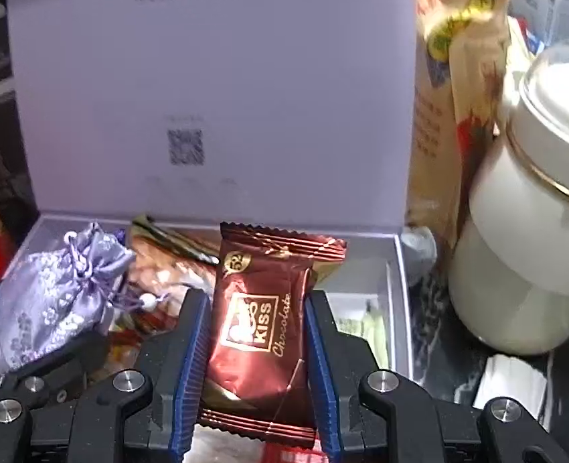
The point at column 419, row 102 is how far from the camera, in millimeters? 182 mm.
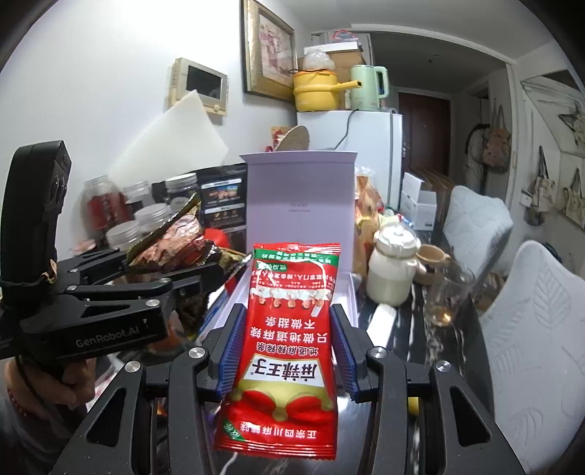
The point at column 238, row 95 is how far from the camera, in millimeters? 679 mm.
